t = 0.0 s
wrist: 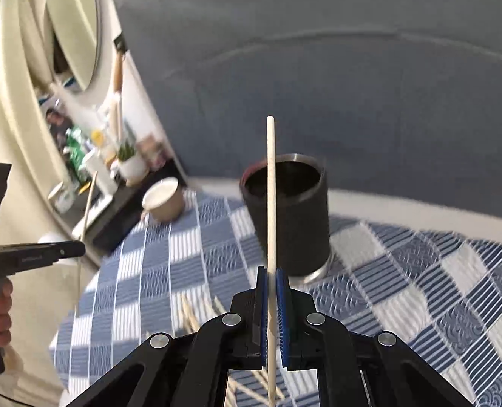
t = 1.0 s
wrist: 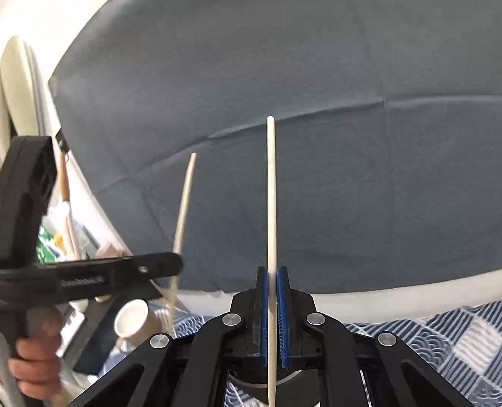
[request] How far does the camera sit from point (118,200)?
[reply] 435 mm
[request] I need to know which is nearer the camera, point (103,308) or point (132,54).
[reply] point (132,54)
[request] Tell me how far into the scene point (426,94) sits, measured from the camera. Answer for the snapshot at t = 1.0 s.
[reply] 171 mm
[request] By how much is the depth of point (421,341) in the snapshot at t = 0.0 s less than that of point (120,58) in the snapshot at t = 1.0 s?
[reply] 57 mm
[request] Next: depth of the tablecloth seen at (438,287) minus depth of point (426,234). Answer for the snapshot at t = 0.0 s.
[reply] -75 mm
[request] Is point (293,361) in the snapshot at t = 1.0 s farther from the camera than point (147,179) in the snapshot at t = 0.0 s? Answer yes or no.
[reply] no
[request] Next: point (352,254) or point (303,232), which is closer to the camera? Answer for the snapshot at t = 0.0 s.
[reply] point (303,232)
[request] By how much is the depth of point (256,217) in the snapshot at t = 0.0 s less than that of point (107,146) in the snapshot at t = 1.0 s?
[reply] 89 mm
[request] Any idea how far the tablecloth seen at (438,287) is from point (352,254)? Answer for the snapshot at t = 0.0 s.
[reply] 157 mm
